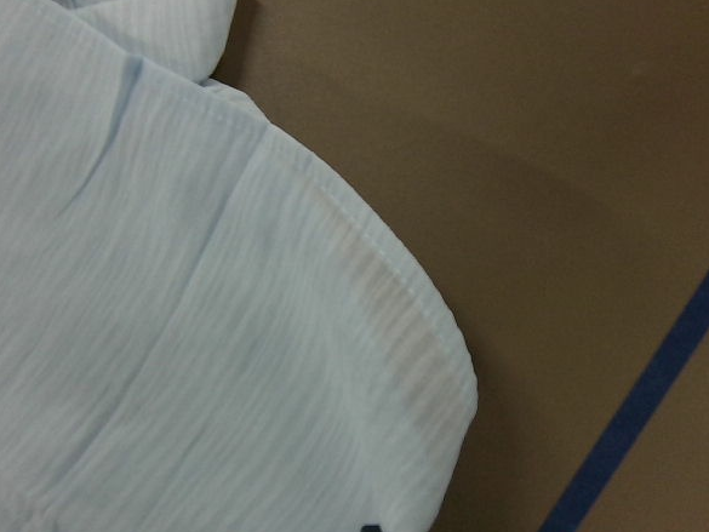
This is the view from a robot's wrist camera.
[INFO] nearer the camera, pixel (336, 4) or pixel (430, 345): pixel (430, 345)
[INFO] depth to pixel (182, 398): 20.3 cm
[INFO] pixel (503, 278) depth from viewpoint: 19.5 cm
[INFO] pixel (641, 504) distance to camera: 18.7 cm
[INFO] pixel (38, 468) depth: 20.8 cm
